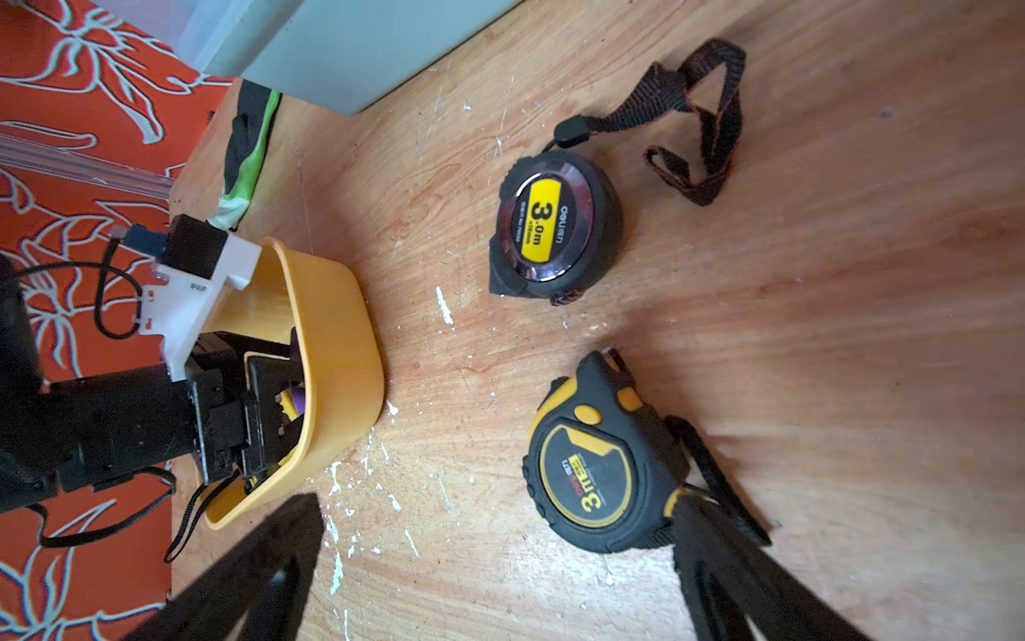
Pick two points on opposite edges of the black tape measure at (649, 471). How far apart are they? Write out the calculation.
True size ≈ 6.8 cm
Opposite edges: (563, 538), (697, 434)
Size in the image = √((697 − 563)² + (538 − 434)²) = 170 px
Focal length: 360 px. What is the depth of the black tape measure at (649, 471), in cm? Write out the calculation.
Depth = focal length × true size / size in the image = 360 × 6.8 / 170 = 14.4 cm
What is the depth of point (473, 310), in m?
0.230
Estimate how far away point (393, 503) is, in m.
0.268
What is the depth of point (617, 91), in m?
0.179
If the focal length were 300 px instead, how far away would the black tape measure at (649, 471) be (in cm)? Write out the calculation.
Depth = focal length × true size / size in the image = 300 × 6.8 / 170 = 12.0 cm
